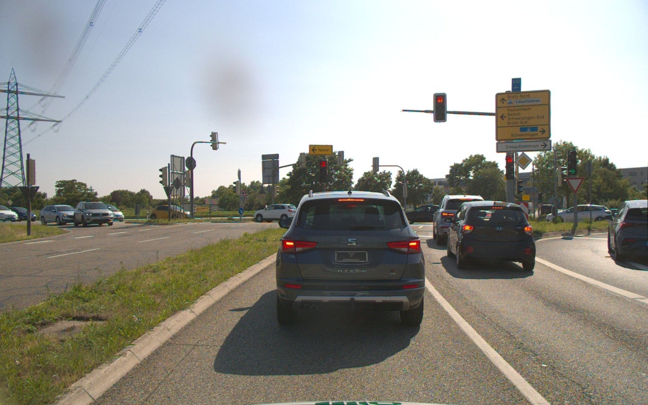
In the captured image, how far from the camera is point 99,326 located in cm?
582

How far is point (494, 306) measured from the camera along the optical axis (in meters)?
7.81

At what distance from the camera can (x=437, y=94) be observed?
2690 centimetres

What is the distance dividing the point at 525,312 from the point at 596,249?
10880mm

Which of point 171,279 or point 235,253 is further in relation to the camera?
point 235,253

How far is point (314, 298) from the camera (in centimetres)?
597

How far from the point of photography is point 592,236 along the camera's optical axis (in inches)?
847

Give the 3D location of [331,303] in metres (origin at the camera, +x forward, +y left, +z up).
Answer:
(6.05, -0.02, -1.11)

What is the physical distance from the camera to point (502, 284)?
9.80 metres

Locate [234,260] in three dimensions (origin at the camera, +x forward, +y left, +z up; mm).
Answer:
(11922, 2069, -1272)

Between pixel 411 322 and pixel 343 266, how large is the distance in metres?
1.10

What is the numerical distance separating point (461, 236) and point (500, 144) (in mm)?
15933

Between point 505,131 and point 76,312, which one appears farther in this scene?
point 505,131

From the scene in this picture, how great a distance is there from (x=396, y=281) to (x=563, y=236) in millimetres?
18320

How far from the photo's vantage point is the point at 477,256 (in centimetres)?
1201

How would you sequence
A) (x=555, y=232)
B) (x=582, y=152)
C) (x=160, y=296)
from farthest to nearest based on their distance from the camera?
(x=582, y=152) > (x=555, y=232) > (x=160, y=296)

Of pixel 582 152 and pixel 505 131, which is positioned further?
pixel 582 152

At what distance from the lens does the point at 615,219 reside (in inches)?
629

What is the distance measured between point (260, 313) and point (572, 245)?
14.2 m

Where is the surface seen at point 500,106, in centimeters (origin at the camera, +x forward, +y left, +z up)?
(2659, -837, 430)

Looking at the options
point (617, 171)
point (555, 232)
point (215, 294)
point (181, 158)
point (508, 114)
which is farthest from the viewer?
point (617, 171)

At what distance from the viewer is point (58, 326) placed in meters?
5.94

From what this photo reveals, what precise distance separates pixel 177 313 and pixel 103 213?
31535mm
